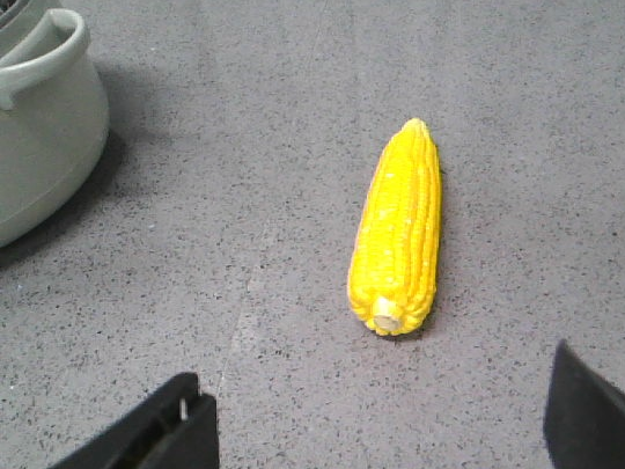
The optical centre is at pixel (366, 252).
**From the spot where the gripper fingertips meet, where is the corn? I want three numbers in cm, along the camera axes x right, y down, z forward.**
[1.3, -2.9, 19.8]

**In the camera frame (x right, y down, z forward), what are the coordinates of the pot handle if the origin is placed at the point where the gripper's fingertips meet? Use cm.**
[-18.7, -13.1, 19.3]

